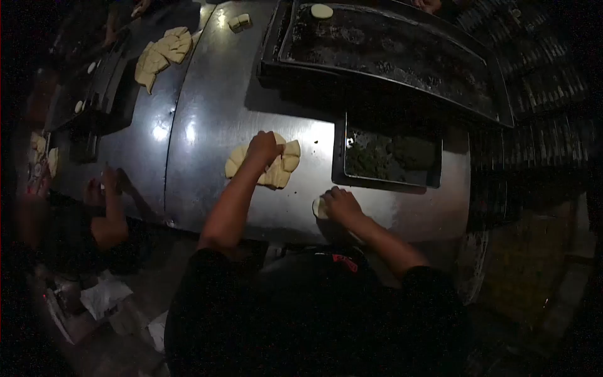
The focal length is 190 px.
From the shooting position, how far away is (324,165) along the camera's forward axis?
1.922 ft

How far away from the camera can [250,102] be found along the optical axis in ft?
1.828

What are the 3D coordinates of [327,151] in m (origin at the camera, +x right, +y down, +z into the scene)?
(0.063, -0.111, 0.589)

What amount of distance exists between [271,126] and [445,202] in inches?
28.82

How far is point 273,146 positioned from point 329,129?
8.17 inches

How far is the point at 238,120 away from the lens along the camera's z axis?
55.7 centimetres

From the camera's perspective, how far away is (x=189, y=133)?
0.551 meters

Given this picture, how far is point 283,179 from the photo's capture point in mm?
543

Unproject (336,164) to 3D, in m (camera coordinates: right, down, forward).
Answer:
(0.092, -0.070, 0.594)

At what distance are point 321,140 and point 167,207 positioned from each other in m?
0.587

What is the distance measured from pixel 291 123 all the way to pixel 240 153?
181mm

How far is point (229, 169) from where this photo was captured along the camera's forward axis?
526mm

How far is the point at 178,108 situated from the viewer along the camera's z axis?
1.800 feet

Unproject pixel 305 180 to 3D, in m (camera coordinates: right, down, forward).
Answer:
(-0.006, -0.020, 0.581)

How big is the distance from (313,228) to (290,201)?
0.111m

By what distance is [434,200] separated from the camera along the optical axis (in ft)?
2.103

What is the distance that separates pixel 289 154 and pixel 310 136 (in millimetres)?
95

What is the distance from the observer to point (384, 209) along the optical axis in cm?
59.8
